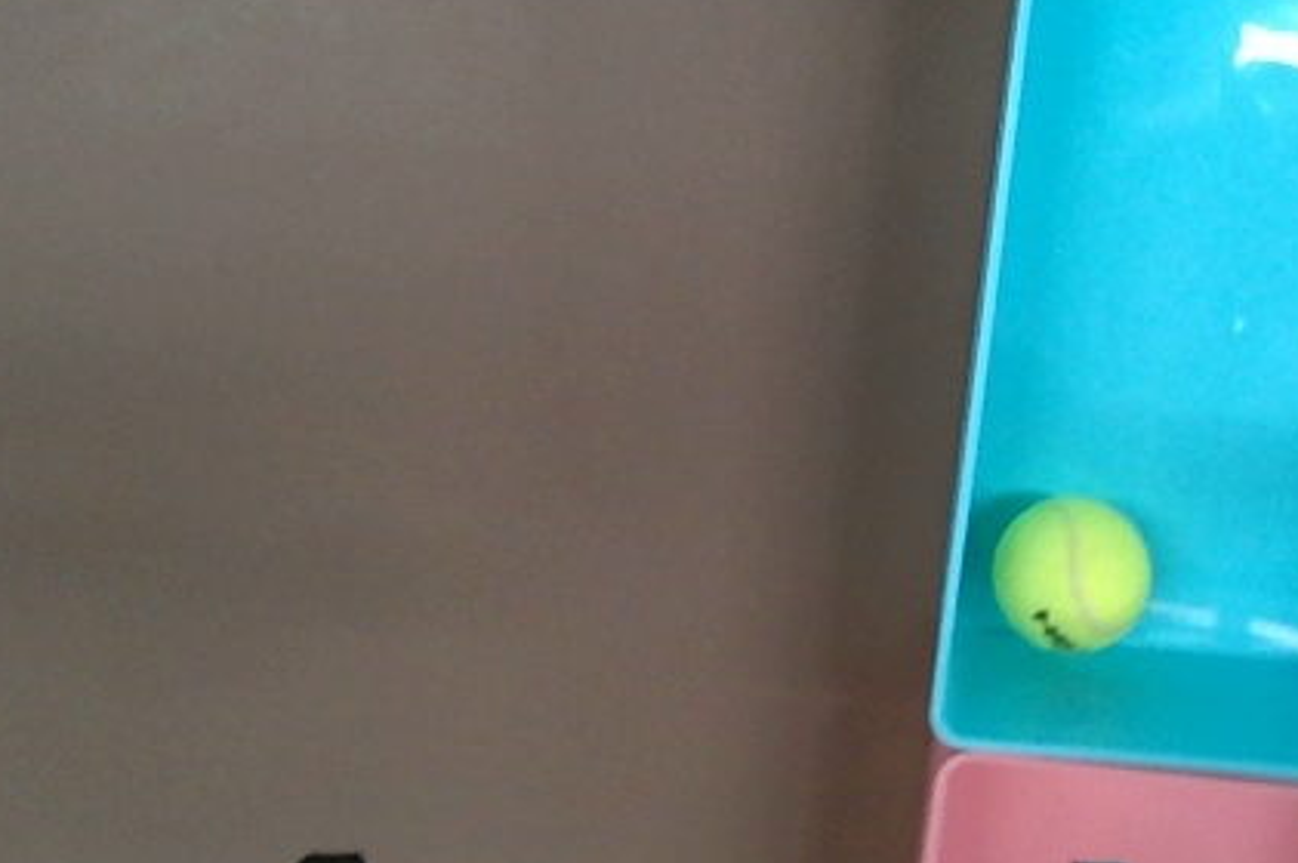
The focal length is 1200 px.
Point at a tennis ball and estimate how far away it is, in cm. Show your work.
Location: (1068, 565)
Endpoints: (994, 574), (1151, 574)
Apparent size = 1151 - 994 = 157 px
Actual size: about 6.4 cm
Distance = focal length * actual size / apparent size = 1200 * 6.4 / 157 = 48.9 cm
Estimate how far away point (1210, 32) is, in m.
0.489
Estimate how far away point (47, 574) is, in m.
0.565
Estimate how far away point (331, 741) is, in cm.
58.0
